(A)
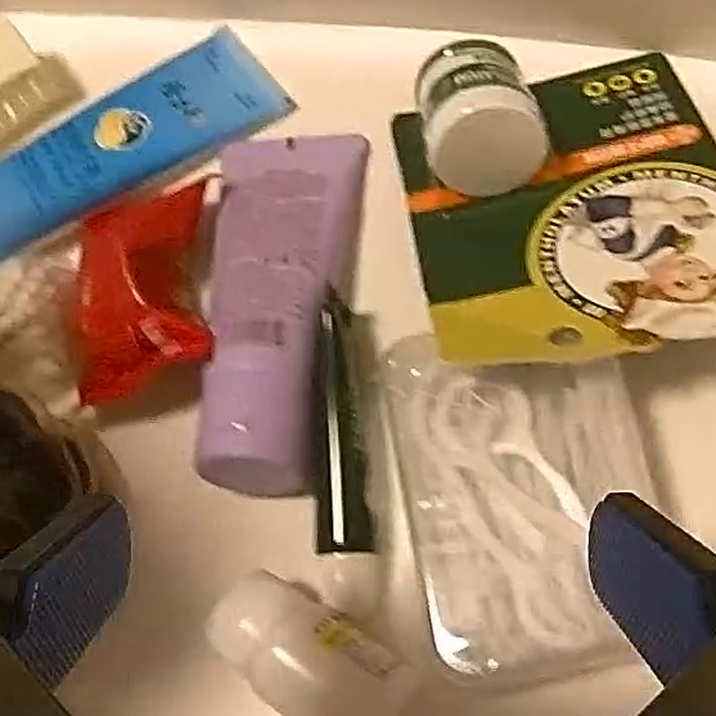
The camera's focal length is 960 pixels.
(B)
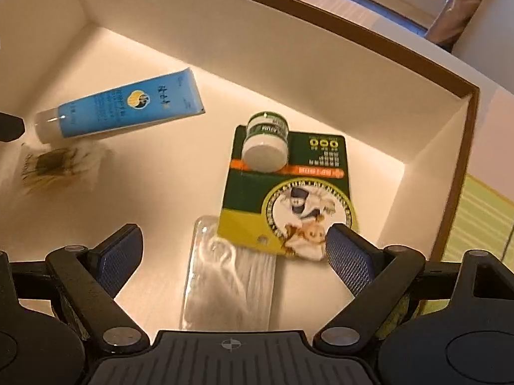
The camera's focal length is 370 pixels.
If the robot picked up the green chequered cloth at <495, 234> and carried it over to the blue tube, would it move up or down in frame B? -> Up.
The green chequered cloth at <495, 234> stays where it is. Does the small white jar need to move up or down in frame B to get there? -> Down.
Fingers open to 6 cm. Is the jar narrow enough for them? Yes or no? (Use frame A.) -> Yes.
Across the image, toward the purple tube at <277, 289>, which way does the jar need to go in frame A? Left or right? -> Left.
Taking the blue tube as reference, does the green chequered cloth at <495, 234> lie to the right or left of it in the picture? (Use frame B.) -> Right.
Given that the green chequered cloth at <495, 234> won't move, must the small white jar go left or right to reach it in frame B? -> Right.
